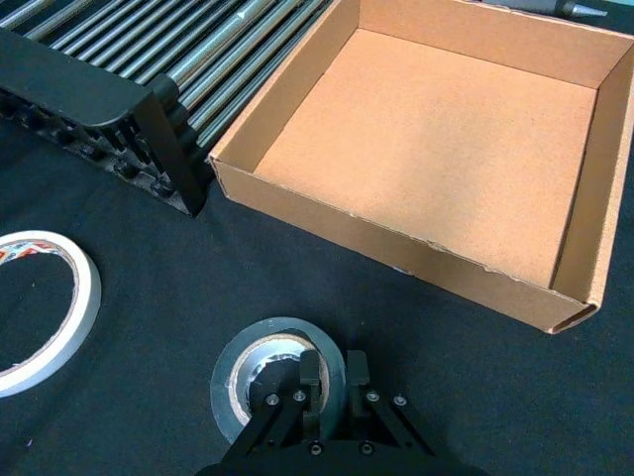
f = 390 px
Which one is closer up, the silver tape at pixel (269, 372) or the point at (56, 181)?
silver tape at pixel (269, 372)
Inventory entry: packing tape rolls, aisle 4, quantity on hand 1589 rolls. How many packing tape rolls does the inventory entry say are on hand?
The entry lists 1589 rolls on hand.
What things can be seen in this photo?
Open cardboard box, two tape rolls, metal rollers in a black frame, gripper fingers, dark cloth
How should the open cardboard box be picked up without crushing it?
Hold opposite walls gently, or support it from below
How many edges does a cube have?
A cube has 12 edges.
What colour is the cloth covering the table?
Black or very dark
